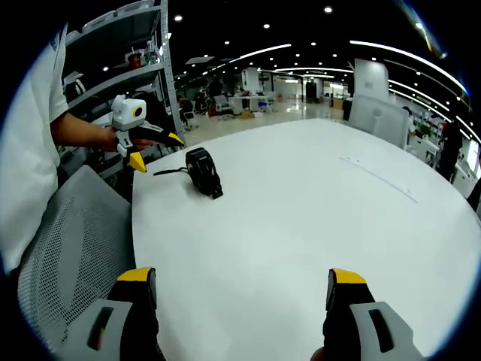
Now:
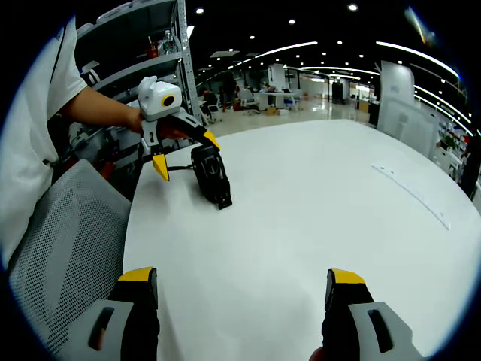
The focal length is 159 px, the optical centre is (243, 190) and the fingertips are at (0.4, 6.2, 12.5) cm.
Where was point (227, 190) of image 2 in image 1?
[218, 184]
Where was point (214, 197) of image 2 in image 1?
[208, 189]
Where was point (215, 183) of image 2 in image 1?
[208, 179]
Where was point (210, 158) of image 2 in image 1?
[203, 158]
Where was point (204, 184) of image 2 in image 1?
[197, 181]
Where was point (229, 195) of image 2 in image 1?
[220, 187]
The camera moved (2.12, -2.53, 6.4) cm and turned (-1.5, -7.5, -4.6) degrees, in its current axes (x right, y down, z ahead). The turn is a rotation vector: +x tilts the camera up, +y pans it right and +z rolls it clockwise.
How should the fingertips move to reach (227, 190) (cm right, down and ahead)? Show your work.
Match in image 1: (218, 184)
Lens distortion: small
Without the rotation = (218, 184) rotated by (1.5, 7.5, 4.6) degrees = (240, 179)
Parallax in x = 240 - 227 = 13 px
Pixels from centre = 240 - 243 = -3 px
Depth = (focal length · move right - pixels from centre · move ahead) / parallax = (159 · 2.12 - (-3) · 6.4) / 13 = (337.08 - (-19.2)) / 13 = 356.28 / 13 = 27.4 cm
Right of the camera = (x - centre x) · depth / focal length = (227 - 243) · 27.4 / 159 = -2.8 cm
Down from the camera = (y - centre y) · depth / focal length = (190 - 190) · 27.4 / 159 = 0.0 cm
Offset = (right, down, depth) - fingertips = (-2.8, 0.0, 27.4) - (0.4, 6.2, 12.5) = (-3.2, -6.2, 14.9) cm
Between the fingers? no
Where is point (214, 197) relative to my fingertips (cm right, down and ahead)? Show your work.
Match in image 1: (208, 189)
Lens distortion: small
Without the rotation = (208, 189) rotated by (1.5, 7.5, 4.6) degrees = (230, 183)
Parallax in x = 230 - 214 = 16 px
Pixels from centre = 230 - 243 = -13 px
Depth = (focal length · move right - pixels from centre · move ahead) / parallax = (159 · 2.12 - (-13) · 6.4) / 16 = (337.08 - (-83.2)) / 16 = 420.28 / 16 = 26.3 cm
Right of the camera = (x - centre x) · depth / focal length = (214 - 243) · 26.3 / 159 = -4.8 cm
Down from the camera = (y - centre y) · depth / focal length = (197 - 190) · 26.3 / 159 = 1.2 cm
Offset = (right, down, depth) - fingertips = (-4.8, 1.2, 26.3) - (0.4, 6.2, 12.5) = (-5.2, -5.0, 13.8) cm
Between the fingers? no
